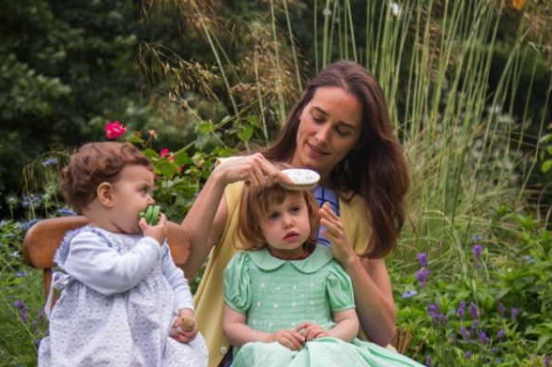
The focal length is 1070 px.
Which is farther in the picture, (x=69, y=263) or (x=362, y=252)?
(x=362, y=252)

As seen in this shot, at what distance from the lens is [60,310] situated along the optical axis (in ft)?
10.0

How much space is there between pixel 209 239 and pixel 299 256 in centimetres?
34

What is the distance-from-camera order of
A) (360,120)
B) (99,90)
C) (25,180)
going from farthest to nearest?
1. (99,90)
2. (25,180)
3. (360,120)

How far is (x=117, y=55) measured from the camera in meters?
11.8

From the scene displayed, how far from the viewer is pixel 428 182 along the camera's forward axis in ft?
18.7

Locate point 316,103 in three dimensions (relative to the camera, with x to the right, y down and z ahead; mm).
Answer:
(139, -271, 3654)

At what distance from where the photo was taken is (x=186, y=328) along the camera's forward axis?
10.2ft

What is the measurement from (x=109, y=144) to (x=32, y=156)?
8400 mm

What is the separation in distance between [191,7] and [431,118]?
55.8 inches

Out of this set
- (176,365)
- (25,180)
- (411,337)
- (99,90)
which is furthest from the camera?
(99,90)

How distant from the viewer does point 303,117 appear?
12.1ft

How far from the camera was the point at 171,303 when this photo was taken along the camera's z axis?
124 inches

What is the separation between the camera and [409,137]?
6.01m

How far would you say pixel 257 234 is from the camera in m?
3.45

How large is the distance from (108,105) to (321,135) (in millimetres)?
7957

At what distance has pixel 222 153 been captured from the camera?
520cm

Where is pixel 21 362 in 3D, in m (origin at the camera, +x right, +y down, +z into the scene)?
(-1.11, 0.78, 4.64)

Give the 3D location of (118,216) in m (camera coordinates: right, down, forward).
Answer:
(-0.46, 0.10, 3.15)

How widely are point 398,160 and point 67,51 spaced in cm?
859

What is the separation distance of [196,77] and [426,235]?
1449 mm

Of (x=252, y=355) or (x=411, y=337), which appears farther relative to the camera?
(x=411, y=337)

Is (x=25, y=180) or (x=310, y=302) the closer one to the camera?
(x=310, y=302)
